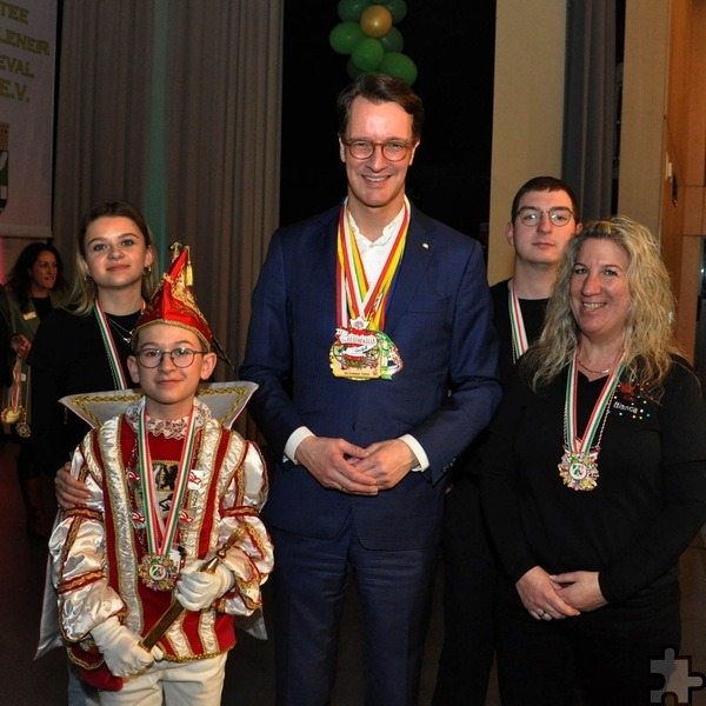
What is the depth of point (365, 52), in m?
6.348
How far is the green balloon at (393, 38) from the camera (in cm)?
647.7
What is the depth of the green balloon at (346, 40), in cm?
644.1
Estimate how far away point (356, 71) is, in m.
6.570
